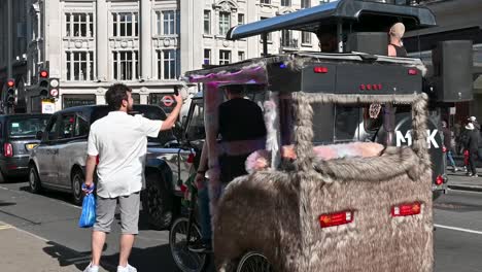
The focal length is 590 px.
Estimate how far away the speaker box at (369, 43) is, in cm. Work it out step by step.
Endpoints: (346, 41), (388, 44)
True size ~ 37.4 cm
Size in pixels = sqrt((388 - 346)**2 + (44 - 41)**2) = 42 px
Distance from the camera = focal length * true size / size in pixels = 590 * 37.4 / 42 = 525.4 cm
